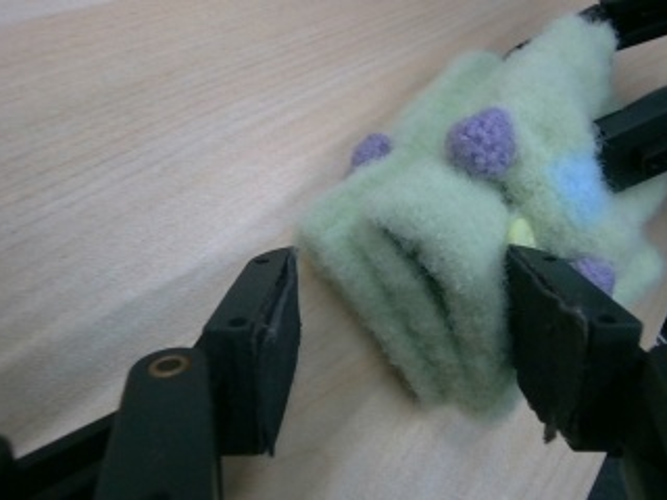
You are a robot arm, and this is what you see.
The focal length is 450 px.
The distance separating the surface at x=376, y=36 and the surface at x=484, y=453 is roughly 14.5 centimetres.
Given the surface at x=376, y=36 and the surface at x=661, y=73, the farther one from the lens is the surface at x=661, y=73.
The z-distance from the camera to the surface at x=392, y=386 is 11.5 centimetres.
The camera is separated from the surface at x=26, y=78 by 11.3 centimetres.
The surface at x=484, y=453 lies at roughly 11.6 centimetres from the camera.
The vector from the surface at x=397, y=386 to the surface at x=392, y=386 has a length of 0.1 centimetres.
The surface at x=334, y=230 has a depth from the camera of 11.0 centimetres.
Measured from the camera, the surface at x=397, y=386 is 11.5 centimetres away.
